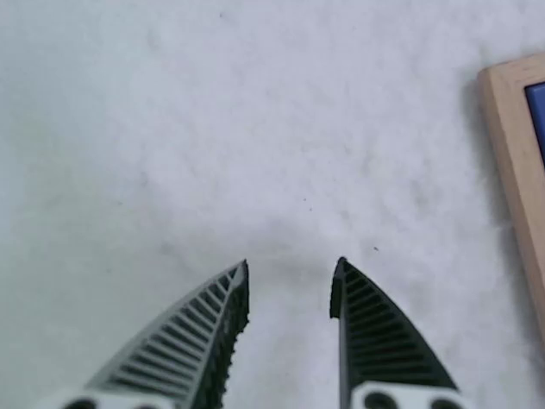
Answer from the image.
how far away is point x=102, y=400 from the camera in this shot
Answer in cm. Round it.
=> Approximately 7 cm.
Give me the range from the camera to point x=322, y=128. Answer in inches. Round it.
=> Roughly 5 in from the viewpoint.
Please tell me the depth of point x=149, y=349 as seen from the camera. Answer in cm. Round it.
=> The depth is 9 cm.
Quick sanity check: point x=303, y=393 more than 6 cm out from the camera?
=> Yes.
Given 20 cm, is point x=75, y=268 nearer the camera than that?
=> Yes.
